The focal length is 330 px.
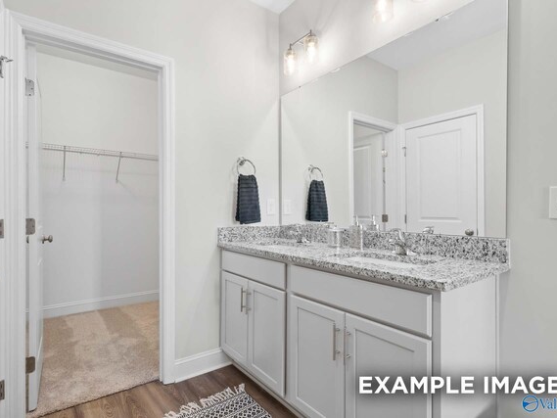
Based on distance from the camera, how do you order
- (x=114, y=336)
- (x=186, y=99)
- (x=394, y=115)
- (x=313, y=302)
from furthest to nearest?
(x=114, y=336), (x=186, y=99), (x=394, y=115), (x=313, y=302)

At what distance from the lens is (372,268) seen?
1.30m

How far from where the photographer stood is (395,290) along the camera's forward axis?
1.22 meters

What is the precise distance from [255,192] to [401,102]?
1.12 metres

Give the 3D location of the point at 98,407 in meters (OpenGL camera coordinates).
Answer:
(-1.00, -1.10, -1.84)

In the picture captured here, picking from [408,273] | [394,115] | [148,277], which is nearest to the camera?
[408,273]

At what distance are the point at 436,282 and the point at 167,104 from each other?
1.83 m

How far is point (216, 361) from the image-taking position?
7.64 ft

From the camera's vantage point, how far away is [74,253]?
11.1 ft

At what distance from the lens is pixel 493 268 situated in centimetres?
136

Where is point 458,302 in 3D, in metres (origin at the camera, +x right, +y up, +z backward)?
(0.64, -0.33, -1.20)

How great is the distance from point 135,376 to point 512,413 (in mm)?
2061

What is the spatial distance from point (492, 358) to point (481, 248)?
46cm

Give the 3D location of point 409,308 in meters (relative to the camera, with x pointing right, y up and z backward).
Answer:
(0.46, -0.35, -1.18)

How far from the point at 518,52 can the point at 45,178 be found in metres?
3.77

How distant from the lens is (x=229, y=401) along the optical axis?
6.25 feet

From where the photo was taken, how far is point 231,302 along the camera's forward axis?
7.34ft

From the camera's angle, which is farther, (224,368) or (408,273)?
(224,368)

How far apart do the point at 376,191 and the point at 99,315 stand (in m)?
2.97

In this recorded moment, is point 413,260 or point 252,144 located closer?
point 413,260

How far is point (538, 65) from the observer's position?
1347 mm

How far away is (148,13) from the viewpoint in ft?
6.80

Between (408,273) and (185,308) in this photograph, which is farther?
(185,308)
